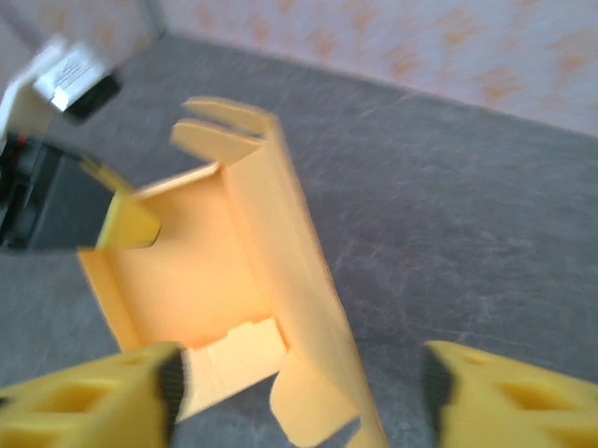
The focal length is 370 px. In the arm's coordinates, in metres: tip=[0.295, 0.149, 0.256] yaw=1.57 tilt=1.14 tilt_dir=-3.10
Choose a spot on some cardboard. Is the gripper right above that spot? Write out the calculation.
Cardboard: at (231, 284)
Going straight down, the gripper lands at: (326, 435)
Offset right in the picture ≈ -0.071 m
Offset up in the picture ≈ 0.110 m
Picture right, in the arm's axes = (cos(yaw), sin(yaw)) = (cos(1.57), sin(1.57)) = (0.001, 1.000)
Picture up, in the arm's axes = (-sin(yaw), cos(yaw)) = (-1.000, 0.001)
Move = offset right × picture right + offset up × picture up = -0.071 × (0.001, 1.000) + 0.110 × (-1.000, 0.001) = (-0.110, -0.071) m
Target = tip + move = (0.295, 0.149) + (-0.110, -0.071) = (0.185, 0.078) m
Length of the move = √((-0.110)² + (-0.071)²) = 0.131 m
Lined up (within 0.02 m)? 0.131 ≥ 0.02, so no
